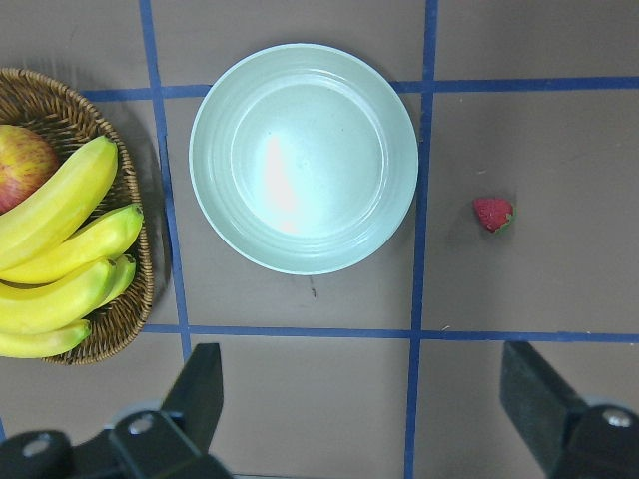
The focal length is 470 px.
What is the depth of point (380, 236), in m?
0.418
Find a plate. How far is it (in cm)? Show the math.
Pixel: (304, 158)
Edges: (303, 44), (303, 274)
Span in the image = 274 - 44 = 230 px
True span ≈ 19.8 cm
Depth = focal length · true span / span in the image = 470 · 19.8 / 230 = 40.5 cm
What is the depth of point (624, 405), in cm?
47.7
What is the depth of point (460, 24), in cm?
38.2
